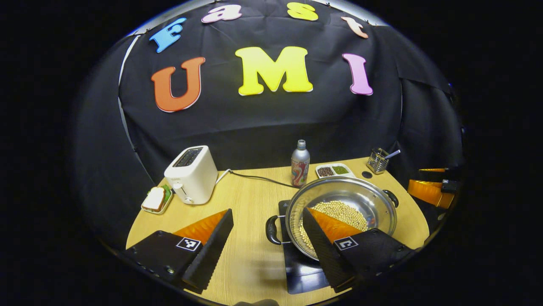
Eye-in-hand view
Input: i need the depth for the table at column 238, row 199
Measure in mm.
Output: Roughly 442 mm.
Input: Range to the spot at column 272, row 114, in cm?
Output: Roughly 59.5 cm.
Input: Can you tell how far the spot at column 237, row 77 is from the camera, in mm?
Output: Roughly 481 mm.
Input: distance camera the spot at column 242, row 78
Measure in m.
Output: Roughly 0.487 m.
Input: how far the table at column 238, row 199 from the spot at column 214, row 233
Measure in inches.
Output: Roughly 14.7 in.
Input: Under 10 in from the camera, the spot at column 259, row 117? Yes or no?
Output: No.
